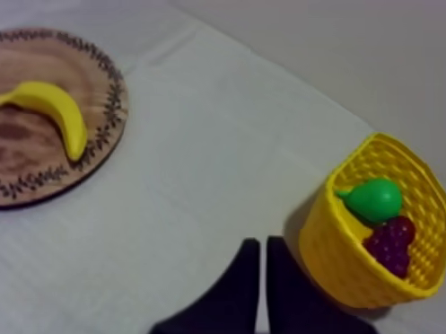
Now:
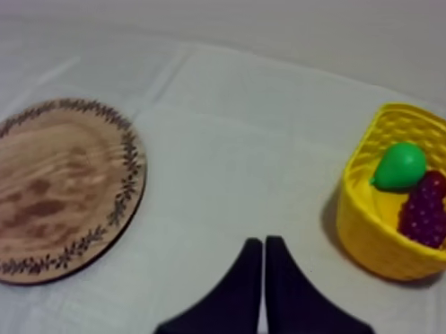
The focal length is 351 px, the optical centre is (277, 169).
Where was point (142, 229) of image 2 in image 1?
[104, 183]
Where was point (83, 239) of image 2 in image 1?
[40, 174]
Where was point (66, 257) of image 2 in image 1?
[18, 187]
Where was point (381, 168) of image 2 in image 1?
[355, 194]
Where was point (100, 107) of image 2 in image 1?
[96, 52]
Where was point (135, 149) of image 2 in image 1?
[119, 102]
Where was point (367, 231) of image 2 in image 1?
[335, 245]
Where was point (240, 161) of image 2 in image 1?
[219, 147]
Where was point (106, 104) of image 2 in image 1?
[102, 51]
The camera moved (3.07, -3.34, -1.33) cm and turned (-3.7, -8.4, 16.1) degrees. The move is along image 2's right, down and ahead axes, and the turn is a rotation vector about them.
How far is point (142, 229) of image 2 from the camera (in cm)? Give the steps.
Match in image 1: (104, 183)
Lens distortion: too large to triangulate
Depth by eye ≈ 37.8 cm
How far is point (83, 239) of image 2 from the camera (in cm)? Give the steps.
Match in image 1: (40, 174)
Lens distortion: too large to triangulate
Depth by eye ≈ 34.7 cm
